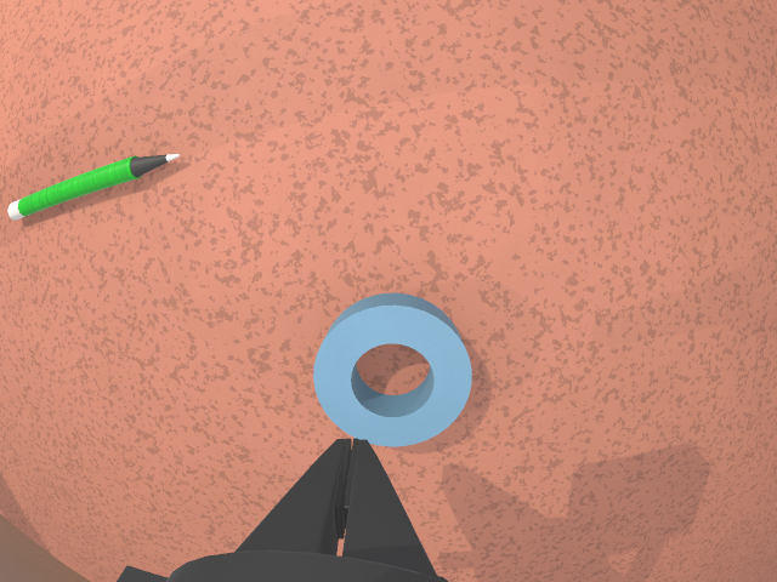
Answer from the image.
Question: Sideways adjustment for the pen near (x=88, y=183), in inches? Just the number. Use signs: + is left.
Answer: 5.1

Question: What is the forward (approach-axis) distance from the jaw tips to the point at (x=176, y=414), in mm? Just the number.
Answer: 61

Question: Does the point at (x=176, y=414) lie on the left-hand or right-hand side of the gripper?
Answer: left

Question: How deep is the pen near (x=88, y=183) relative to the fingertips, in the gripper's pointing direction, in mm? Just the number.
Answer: 49

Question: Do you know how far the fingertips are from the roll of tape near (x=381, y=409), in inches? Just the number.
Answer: 1.8

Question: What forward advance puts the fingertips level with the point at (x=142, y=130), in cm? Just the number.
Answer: 5.9

